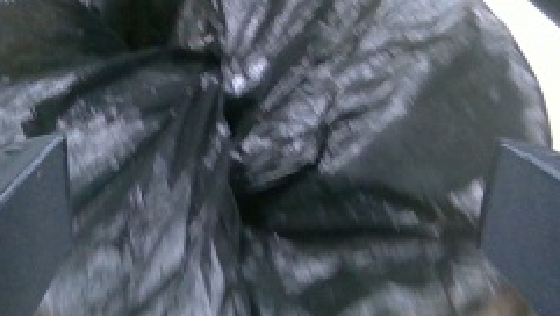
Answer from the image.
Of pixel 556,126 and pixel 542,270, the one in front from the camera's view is pixel 542,270.
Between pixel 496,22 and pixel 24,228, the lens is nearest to pixel 24,228.
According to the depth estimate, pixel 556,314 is 85 mm from the camera.
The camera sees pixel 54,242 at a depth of 88 mm.
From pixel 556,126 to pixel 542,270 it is 413 mm.
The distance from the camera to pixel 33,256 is 80 mm.
